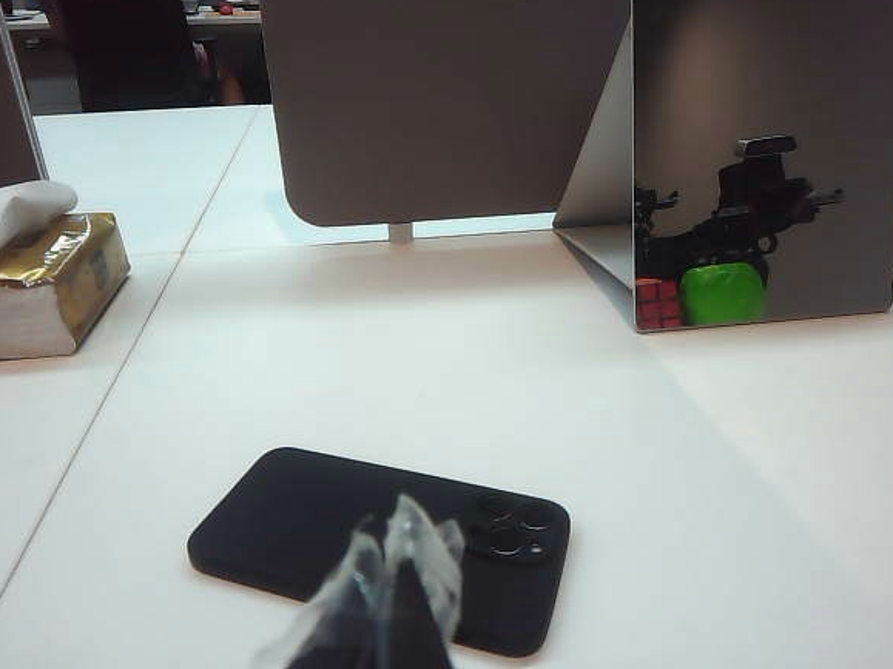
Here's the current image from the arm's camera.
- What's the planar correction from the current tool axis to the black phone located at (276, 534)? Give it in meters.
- 0.071 meters to the left, 0.166 meters down.
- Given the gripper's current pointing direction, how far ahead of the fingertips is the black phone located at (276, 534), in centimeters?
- 16.0 centimeters.
